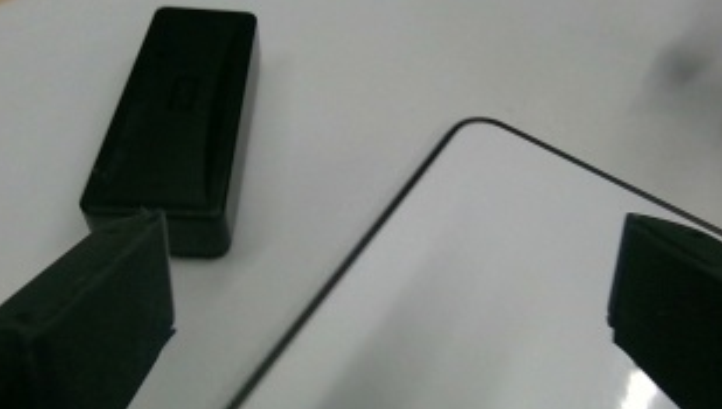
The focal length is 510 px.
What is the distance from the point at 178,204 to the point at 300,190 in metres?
0.06

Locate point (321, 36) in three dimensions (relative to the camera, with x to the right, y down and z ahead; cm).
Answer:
(-2.3, -9.5, 28.7)

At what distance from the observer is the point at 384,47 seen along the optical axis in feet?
0.94

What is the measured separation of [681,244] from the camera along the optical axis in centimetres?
8.1

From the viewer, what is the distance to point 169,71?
212 mm

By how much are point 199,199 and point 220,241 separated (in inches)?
0.75

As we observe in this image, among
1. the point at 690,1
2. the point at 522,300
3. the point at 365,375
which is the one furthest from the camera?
the point at 690,1

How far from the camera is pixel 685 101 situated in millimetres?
286

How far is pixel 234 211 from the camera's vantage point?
0.656 ft

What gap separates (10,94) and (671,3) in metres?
0.41

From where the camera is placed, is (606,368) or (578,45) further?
(578,45)

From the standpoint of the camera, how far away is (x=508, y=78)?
28.2cm

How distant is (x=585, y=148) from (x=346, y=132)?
4.67 inches

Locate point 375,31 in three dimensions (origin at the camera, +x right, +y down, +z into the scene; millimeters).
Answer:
(8, -100, 294)

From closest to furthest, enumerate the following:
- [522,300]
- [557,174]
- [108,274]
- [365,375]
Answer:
[108,274], [365,375], [522,300], [557,174]

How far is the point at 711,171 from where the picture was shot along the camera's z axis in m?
0.25

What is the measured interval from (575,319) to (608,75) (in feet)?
0.55

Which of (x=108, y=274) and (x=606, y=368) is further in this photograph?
(x=606, y=368)

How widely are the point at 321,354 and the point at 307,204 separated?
0.07m

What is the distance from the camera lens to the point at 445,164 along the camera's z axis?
0.759ft

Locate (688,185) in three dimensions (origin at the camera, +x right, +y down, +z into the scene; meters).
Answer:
(0.157, -0.009, 0.246)

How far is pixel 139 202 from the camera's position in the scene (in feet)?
0.56

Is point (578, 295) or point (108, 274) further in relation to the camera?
point (578, 295)
